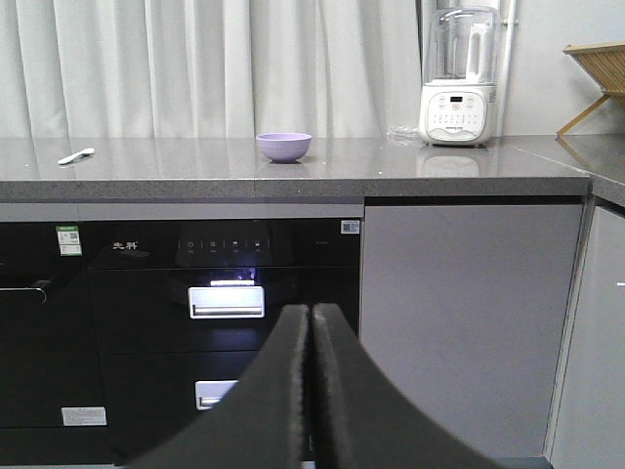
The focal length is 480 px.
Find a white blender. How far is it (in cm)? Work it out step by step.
Location: (459, 95)
Edges: (424, 74), (495, 77)
Size in pixels = sqrt((495 - 424)**2 + (77 - 74)**2) = 71 px
Actual size ~ 19.0 cm
Depth = focal length * actual size / size in pixels = 480 * 19.0 / 71 = 128.5 cm
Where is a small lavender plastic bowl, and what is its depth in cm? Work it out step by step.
Location: (280, 147)
Edges: (259, 147), (309, 147)
Size in pixels = 309 - 259 = 50 px
Actual size ~ 11.6 cm
Depth = focal length * actual size / size in pixels = 480 * 11.6 / 50 = 111.4 cm
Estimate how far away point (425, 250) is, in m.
1.023
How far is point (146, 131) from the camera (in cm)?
159.6
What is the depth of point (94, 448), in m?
1.193
